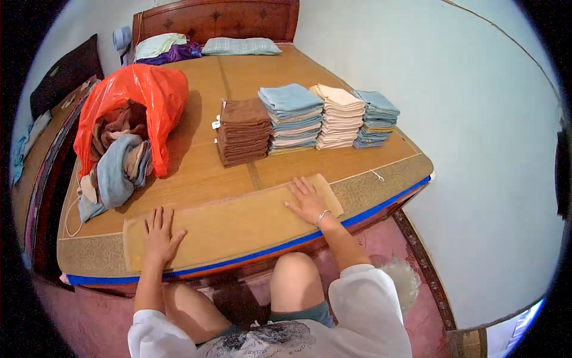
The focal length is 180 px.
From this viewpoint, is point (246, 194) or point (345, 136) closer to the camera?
point (246, 194)

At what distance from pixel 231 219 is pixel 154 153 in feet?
0.967

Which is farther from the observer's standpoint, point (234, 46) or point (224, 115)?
point (234, 46)

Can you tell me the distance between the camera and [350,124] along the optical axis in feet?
2.109

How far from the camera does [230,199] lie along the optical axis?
1.612 feet

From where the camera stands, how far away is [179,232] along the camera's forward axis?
15.68 inches

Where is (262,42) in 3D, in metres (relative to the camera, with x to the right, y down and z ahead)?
(-0.245, -1.130, 1.270)

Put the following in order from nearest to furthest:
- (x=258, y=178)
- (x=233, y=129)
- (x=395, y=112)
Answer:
(x=233, y=129) < (x=258, y=178) < (x=395, y=112)

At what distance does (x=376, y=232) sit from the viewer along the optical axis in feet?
3.256

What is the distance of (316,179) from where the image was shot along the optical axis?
574mm

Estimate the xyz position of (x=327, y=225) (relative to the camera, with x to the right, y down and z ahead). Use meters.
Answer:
(0.092, 0.130, 0.444)

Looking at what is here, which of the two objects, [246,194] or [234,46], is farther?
[234,46]

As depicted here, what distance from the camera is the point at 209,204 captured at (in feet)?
1.570

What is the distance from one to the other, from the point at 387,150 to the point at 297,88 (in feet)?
1.608

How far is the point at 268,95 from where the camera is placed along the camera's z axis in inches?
21.82

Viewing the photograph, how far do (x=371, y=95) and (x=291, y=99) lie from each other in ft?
1.246

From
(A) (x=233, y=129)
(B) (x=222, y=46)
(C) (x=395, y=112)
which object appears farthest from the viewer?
(B) (x=222, y=46)

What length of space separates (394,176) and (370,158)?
5.07 inches

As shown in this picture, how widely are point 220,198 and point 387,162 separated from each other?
65.3 centimetres

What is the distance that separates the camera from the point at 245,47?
125.4cm

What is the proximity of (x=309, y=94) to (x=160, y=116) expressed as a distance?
0.465 metres

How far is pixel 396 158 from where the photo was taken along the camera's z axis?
0.721 metres

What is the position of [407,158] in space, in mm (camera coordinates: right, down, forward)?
(541, -68, 720)
